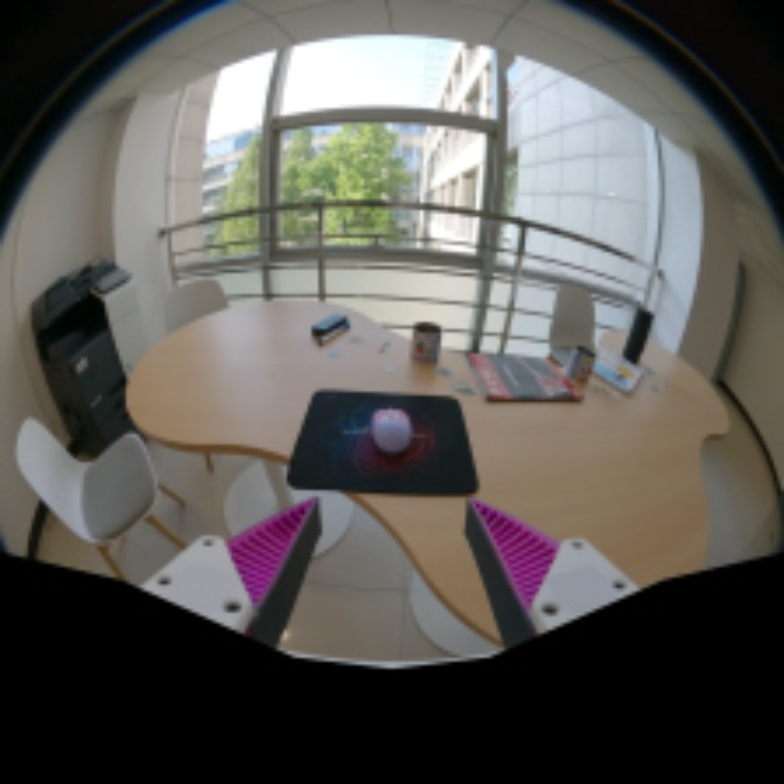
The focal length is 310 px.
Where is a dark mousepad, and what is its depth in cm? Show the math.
Location: (337, 446)
Edges: (299, 442), (467, 442)
Apparent size = 467 - 299 = 168 px
True size ≈ 29.2 cm
Distance = focal length × true size / apparent size = 310 × 29.2 / 168 = 53.9 cm
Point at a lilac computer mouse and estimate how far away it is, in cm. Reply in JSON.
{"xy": [390, 428], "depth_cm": 49.0}
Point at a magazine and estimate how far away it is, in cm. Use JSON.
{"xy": [502, 376], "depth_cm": 71.4}
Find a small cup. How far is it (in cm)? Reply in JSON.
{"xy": [425, 344], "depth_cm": 72.1}
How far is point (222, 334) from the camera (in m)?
0.864
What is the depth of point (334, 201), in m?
1.606
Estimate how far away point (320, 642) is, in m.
0.738
